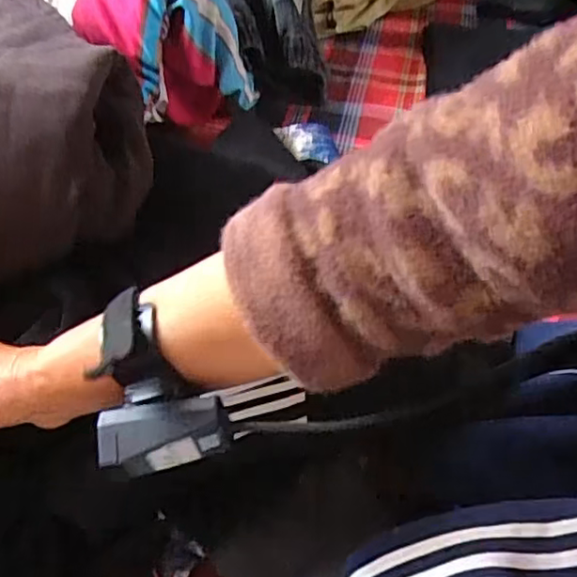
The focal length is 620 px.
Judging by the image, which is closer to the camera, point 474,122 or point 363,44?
point 474,122

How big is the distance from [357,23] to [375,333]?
2.628 ft

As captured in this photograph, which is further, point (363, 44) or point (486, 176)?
point (363, 44)

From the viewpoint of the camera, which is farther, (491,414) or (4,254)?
(491,414)

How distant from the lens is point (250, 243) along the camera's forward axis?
12.19 inches

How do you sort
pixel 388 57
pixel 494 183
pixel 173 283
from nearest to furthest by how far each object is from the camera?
pixel 494 183 → pixel 173 283 → pixel 388 57

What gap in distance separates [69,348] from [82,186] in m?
0.149

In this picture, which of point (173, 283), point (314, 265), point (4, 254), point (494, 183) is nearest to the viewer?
point (494, 183)

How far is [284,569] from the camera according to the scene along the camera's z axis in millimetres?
457

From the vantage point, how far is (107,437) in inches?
12.84

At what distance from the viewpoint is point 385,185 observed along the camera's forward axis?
0.915 feet

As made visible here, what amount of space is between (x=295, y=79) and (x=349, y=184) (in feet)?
1.847

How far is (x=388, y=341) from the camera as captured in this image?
30.8 centimetres

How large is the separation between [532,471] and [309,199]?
0.304 meters

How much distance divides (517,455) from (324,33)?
69.2 centimetres

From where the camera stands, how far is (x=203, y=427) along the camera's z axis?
325mm

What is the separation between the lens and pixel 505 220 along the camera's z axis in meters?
0.247

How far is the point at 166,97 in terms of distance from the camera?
760 mm

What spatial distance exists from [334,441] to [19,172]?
0.310 m

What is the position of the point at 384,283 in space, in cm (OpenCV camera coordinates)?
(4.2, -0.3, 29.0)

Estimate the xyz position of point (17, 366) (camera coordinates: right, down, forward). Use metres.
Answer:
(-0.162, 0.047, 0.356)

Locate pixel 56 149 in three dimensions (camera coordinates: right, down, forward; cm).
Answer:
(-16.8, -10.0, 42.8)

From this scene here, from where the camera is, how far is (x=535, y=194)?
23.6 centimetres
